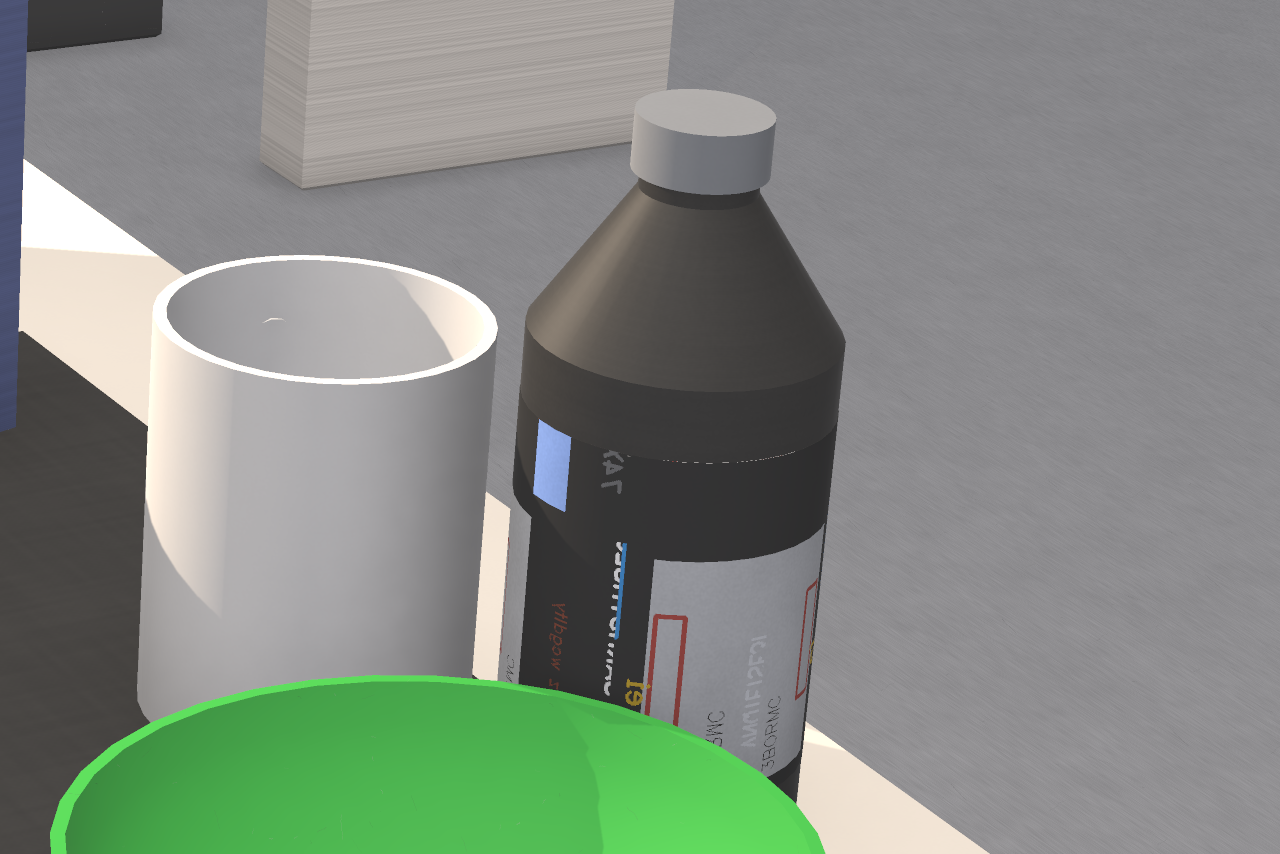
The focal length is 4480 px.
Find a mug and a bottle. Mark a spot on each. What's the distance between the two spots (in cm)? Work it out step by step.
Mug: at (312, 477), depth ≈ 97.7 cm
Bottle: at (678, 449), depth ≈ 93.9 cm
Offset across the image ≈ 8.0 cm
Depth offset = 97.7 − 93.9 = 3.8 cm
Distance = √(offset across the image² + depth offset²) = √(8.0² + 3.8²) = 8.9 cm
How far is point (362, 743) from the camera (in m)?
0.961
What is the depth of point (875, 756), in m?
2.907
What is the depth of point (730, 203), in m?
0.942
